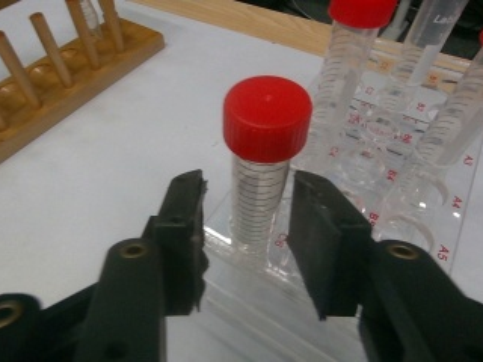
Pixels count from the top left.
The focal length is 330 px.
> how wide is the red cap located at column 267, row 101, more than 40 mm?
Options: No | Yes
No
> distance camera the red cap located at column 267, row 101
Options: 75 mm | 28 mm | 46 mm | 122 mm
75 mm
